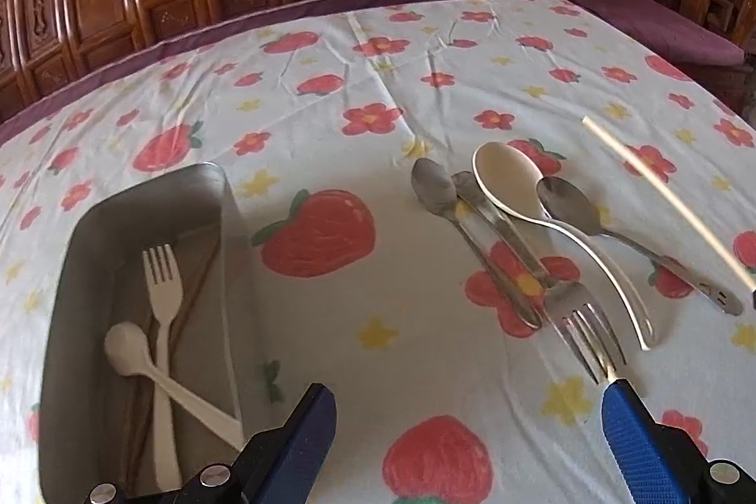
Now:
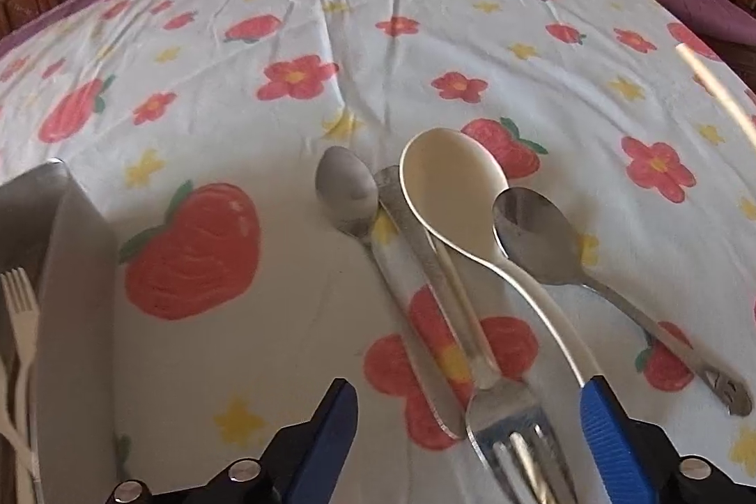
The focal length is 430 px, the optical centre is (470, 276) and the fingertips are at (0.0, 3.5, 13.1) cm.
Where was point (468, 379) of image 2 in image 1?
[538, 292]
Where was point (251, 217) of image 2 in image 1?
[362, 209]
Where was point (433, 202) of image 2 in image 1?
[497, 188]
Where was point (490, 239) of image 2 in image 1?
[538, 209]
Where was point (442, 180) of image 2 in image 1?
[501, 174]
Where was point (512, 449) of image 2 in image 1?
[577, 322]
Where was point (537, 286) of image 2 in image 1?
[574, 234]
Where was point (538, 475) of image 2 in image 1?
[597, 345]
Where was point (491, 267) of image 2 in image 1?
[545, 224]
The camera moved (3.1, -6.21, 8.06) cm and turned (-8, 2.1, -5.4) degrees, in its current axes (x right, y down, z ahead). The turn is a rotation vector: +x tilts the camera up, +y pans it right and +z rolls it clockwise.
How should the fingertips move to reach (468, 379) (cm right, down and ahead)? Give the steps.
Same point in image 1: (538, 292)
Lens distortion: small
With the camera's turn undone = (538, 292) rotated by (8, -2.1, 5.4) degrees = (523, 238)
Shift in y = 238 - 379 = -141 px
Pixels from centre = 238 - 276 = -38 px
Depth = (focal length × move down - pixels from centre × move ahead) / shift = (430 × (-6.21) - (-38) × 8.06) / (-141) = (-2670.3 - (-306.28)) / (-141) = -2364.02 / (-141) = 16.8 cm
Right of the camera = (x - centre x) × depth / focal length = (468 - 470) × 16.8 / 430 = -0.1 cm
Down from the camera = (y - centre y) × depth / focal length = (379 - 276) × 16.8 / 430 = 4.0 cm
From the fingertips = (right, down, depth) - fingertips = (-0.1, 4.0, 16.8) - (0.0, 3.5, 13.1) = (-0.1, 0.5, 3.7) cm
Between the fingers? no
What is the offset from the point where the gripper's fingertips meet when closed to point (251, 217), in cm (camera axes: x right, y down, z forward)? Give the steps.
Same point in image 1: (362, 209)
Lens distortion: too large to triangulate
Depth ≈ 18.9 cm
Right of the camera ≈ -10.7 cm
Down from the camera ≈ -2.9 cm
From the fingertips = (right, down, depth) - fingertips = (-10.7, -2.9, 18.9) - (0.0, 3.5, 13.1) = (-10.7, -6.4, 5.8) cm
Between the fingers? no
